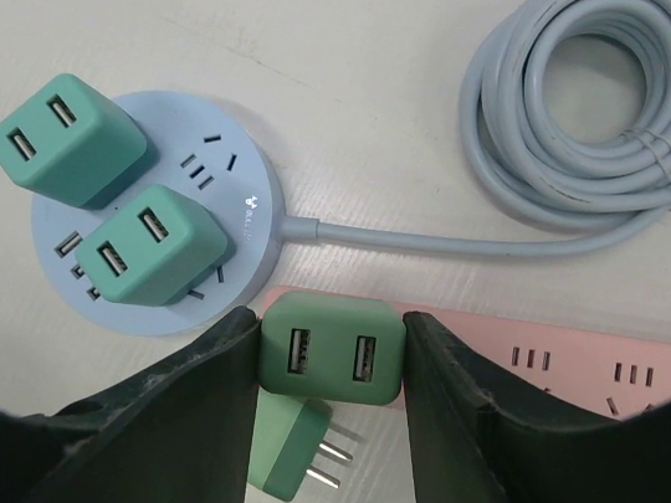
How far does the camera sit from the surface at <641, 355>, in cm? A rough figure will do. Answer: It's roughly 20 cm from the lens.
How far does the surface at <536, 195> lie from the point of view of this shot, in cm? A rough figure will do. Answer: It's roughly 21 cm from the lens.
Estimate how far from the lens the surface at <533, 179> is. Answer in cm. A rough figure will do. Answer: 19 cm or so.
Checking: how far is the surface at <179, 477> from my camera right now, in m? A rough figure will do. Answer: Maybe 0.07 m.
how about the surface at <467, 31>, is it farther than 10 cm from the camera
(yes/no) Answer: Yes.
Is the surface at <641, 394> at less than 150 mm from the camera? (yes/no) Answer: No.
